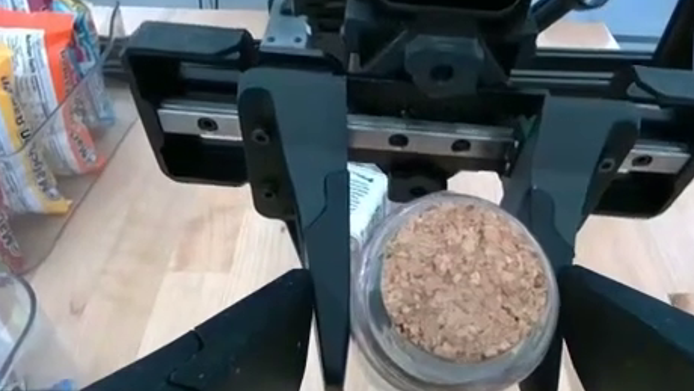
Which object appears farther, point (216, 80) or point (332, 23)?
point (332, 23)

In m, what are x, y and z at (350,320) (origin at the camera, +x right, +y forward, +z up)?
(0.001, 0.101, -0.026)

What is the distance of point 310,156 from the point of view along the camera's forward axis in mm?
128

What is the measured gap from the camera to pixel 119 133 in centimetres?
47.5

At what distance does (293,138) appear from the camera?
0.423 ft

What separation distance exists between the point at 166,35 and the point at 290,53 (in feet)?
0.113

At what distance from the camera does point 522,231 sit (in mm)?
89

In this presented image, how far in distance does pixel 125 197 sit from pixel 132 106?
115 millimetres

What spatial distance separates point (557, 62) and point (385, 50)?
455mm

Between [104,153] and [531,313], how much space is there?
1.469ft

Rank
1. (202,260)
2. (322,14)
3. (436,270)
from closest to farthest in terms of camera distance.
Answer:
(436,270)
(202,260)
(322,14)

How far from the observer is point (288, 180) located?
0.128 metres

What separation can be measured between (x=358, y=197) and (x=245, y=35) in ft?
0.724

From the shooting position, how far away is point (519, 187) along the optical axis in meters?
0.133

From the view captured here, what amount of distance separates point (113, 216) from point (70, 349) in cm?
11.4

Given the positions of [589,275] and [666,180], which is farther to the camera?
[666,180]

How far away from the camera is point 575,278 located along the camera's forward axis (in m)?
0.094

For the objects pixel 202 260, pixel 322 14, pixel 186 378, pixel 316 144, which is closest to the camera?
pixel 186 378

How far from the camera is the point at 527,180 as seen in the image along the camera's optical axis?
0.129 metres

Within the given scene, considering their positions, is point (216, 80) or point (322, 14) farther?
point (322, 14)

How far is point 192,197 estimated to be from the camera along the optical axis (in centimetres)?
42.4

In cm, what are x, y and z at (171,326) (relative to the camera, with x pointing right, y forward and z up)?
(-11.8, 34.0, -8.9)

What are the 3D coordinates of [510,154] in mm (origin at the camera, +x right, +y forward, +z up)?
(53, 153, 13)
